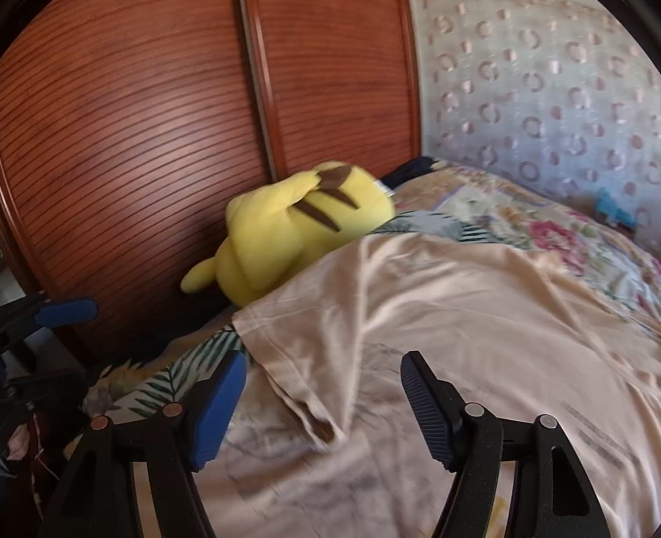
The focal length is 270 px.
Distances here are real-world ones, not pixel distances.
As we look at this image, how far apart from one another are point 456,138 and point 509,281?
192.5 centimetres

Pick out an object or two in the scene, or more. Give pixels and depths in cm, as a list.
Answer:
- plush toy (299, 229): 49.4 cm
- T-shirt (481, 301): 22.5 cm

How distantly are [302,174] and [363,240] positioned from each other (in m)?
0.255

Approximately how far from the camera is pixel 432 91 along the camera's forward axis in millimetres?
1630

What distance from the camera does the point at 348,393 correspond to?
0.581 feet

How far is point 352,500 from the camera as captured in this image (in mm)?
118

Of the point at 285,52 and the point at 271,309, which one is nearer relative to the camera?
the point at 271,309

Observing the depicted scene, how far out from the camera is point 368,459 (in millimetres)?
138

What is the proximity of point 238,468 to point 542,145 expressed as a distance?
2014 mm

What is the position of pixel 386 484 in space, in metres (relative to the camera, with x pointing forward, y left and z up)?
(0.123, -0.034, -0.126)

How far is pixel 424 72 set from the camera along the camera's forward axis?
157.3cm

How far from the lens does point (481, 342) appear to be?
0.192 metres

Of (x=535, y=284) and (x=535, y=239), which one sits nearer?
(x=535, y=284)

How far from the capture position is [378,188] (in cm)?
57.9

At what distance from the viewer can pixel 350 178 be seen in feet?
1.801

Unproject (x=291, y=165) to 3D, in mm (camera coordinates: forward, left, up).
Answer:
(739, 108, 295)

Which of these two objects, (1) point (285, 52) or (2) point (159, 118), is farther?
(1) point (285, 52)

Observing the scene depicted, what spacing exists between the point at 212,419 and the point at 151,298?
2.284ft
